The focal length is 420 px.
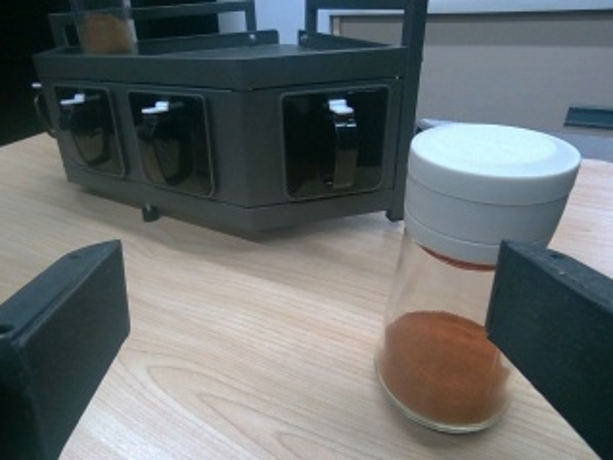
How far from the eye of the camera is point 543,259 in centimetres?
8.6

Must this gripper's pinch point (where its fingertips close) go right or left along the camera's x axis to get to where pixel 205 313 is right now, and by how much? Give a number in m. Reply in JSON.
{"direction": "left", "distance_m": 0.068}

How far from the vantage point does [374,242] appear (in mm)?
353

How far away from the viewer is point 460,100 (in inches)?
60.86

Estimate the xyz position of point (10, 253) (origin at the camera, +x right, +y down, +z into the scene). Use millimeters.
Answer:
(-263, 21, 348)

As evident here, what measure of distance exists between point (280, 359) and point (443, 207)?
14.0cm

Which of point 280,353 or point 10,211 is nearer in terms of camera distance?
point 280,353

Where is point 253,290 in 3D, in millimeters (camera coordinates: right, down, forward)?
(-39, 44, 300)

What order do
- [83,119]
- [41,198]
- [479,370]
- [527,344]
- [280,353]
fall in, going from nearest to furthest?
[527,344] < [479,370] < [280,353] < [83,119] < [41,198]

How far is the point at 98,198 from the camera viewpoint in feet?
1.47

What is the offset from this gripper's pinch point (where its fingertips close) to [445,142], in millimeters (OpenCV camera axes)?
(53, -39, 49)

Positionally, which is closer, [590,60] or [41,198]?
[41,198]

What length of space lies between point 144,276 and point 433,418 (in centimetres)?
22.0

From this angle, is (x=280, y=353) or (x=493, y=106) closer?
(x=280, y=353)

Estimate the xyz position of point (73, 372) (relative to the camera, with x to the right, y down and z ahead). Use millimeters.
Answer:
(-41, 25, 70)

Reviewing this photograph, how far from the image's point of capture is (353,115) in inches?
11.44

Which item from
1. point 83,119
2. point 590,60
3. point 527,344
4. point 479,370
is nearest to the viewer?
point 527,344

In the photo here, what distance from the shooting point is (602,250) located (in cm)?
34.1

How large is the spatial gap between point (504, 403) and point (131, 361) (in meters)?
0.20

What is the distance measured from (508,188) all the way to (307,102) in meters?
0.19

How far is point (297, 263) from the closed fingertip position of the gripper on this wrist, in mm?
216

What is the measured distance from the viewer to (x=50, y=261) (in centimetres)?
33.5

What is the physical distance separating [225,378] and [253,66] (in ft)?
0.65

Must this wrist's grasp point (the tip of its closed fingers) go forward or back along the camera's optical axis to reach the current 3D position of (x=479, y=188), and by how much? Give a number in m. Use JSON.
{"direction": "forward", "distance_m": 0.028}

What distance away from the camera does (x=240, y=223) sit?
0.34m

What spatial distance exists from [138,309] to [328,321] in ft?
0.43

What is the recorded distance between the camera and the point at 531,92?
1.44m
